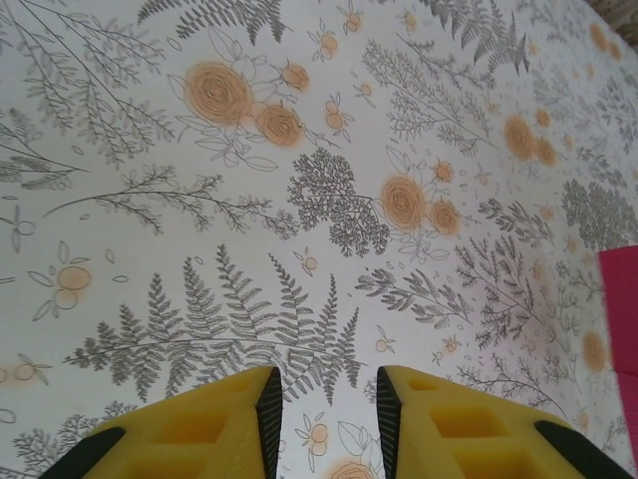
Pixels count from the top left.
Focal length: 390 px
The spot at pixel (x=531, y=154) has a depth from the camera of 38.2 cm.
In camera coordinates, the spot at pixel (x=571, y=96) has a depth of 44.1 cm.
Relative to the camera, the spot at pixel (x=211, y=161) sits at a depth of 22.3 cm.
